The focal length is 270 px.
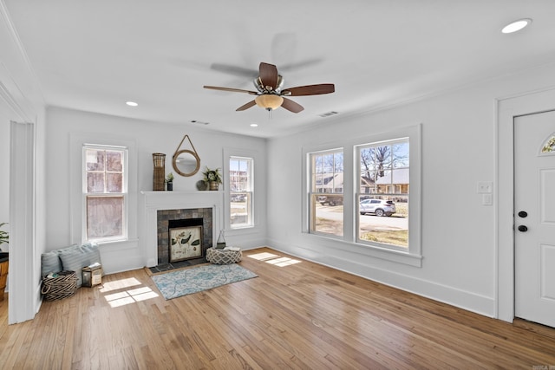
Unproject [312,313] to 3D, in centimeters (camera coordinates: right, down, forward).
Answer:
(38, 139, 295)

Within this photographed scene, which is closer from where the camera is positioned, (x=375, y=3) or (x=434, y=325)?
(x=375, y=3)

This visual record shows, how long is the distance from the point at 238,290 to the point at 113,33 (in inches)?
120

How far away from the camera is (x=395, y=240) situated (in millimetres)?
3805

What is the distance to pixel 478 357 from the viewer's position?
2178mm

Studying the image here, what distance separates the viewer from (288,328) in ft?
8.65

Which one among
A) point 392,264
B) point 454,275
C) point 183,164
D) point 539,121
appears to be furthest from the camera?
point 183,164

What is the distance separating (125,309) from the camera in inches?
120

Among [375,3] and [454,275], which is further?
[454,275]

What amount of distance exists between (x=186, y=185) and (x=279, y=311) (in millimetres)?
3017

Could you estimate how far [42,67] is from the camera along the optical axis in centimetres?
254

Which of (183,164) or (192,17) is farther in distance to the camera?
(183,164)

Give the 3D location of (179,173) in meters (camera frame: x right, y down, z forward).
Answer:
(-1.78, -0.21, 4.96)

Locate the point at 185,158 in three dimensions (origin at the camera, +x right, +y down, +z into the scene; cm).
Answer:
(-170, -50, 501)

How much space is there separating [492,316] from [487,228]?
2.98 ft

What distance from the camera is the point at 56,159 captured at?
12.7 ft

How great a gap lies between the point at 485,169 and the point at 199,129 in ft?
14.5

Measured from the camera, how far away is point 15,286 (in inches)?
108

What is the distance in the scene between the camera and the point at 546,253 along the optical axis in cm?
258

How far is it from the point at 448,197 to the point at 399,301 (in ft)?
4.50

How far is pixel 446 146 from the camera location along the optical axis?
3197 millimetres

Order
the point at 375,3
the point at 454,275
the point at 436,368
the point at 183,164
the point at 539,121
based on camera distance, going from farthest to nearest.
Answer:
the point at 183,164 → the point at 454,275 → the point at 539,121 → the point at 436,368 → the point at 375,3

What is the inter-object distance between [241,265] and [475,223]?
340 cm
